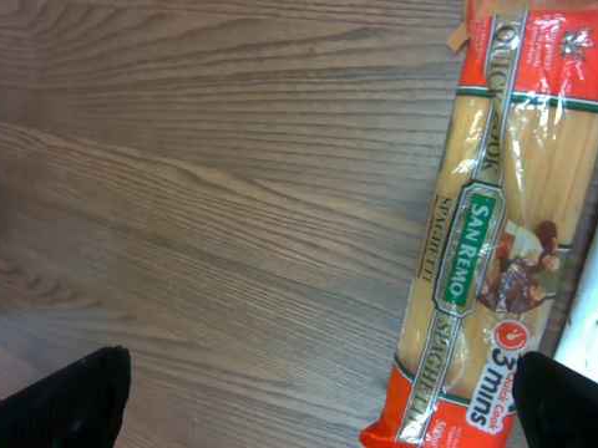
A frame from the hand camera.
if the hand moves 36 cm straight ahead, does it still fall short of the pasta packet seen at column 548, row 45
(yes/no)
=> no
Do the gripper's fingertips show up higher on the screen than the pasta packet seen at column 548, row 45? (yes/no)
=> no
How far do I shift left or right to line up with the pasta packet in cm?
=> right: 11.4 cm
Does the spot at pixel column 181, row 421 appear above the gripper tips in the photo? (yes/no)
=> no
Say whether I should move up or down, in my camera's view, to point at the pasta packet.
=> up
